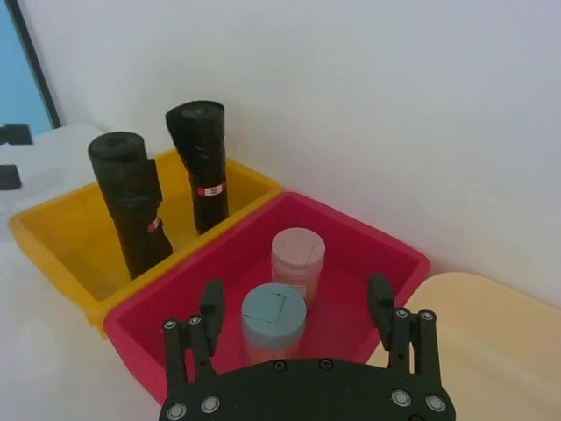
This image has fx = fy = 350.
<question>What depth does the camera see point x=43, y=259 at? Tell me briefly.</question>
<answer>Point x=43, y=259 sits about 12.0 in away.</answer>
<question>Can you estimate how far point x=158, y=308 is from point x=55, y=374? Tell me briefly.</question>
<answer>Straight line: 4.3 in.</answer>
<question>what depth is point x=71, y=18 at
Tell me briefly.</question>
<answer>Approximately 21.6 in.</answer>
<question>Tell me the distance from the camera to point x=456, y=399. Tell me briefly.</question>
<answer>Maybe 11.5 in.</answer>
<question>distance from camera to point x=387, y=259? Tell me briefly.</question>
<answer>It's about 13.8 in away.</answer>
